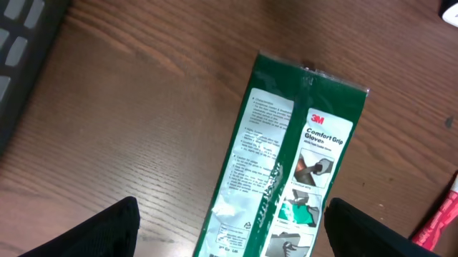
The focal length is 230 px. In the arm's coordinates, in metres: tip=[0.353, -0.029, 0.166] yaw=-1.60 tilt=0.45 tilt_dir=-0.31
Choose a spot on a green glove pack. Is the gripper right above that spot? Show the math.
Green glove pack: at (301, 108)
Where the gripper would land: (209, 154)
Error right in the image: about 0.102 m
Error up in the image: about 0.054 m
Image right, in the arm's axes = (cos(yaw), sin(yaw)) = (cos(-1.60), sin(-1.60)) = (-0.029, -1.000)
Image up, in the arm's axes = (-sin(yaw), cos(yaw)) = (1.000, -0.029)
Move = error right * image right + error up * image up = 0.102 * (-0.029, -1.000) + 0.054 * (1.000, -0.029) = (0.051, -0.104) m
New position = tip + move = (0.353, -0.029) + (0.051, -0.104) = (0.404, -0.133) m
Length of the move = sqrt(0.051^2 + (-0.104)^2) = 0.116 m
Lined up (within 0.02 m)? 0.116 >= 0.02, so no
